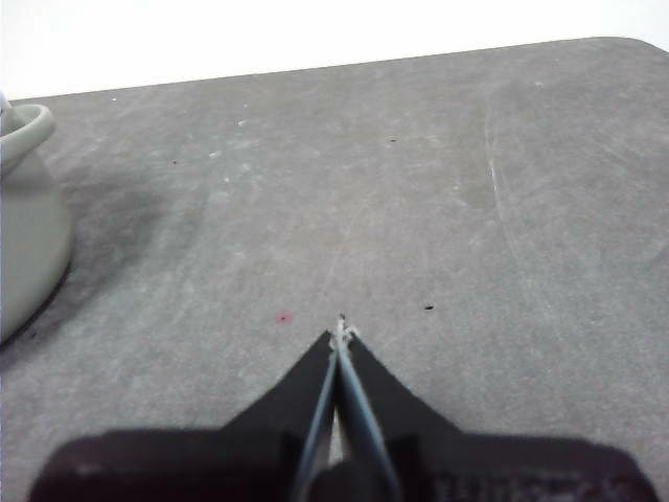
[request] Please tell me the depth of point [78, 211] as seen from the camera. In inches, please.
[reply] roughly 16.7 in
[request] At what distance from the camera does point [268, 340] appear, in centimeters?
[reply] roughly 27.9 cm
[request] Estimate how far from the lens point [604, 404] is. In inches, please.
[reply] roughly 8.9 in
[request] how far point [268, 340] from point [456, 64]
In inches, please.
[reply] roughly 20.7 in
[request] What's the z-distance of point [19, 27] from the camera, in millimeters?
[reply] roughly 662 mm
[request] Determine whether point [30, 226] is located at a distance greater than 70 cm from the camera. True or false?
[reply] false
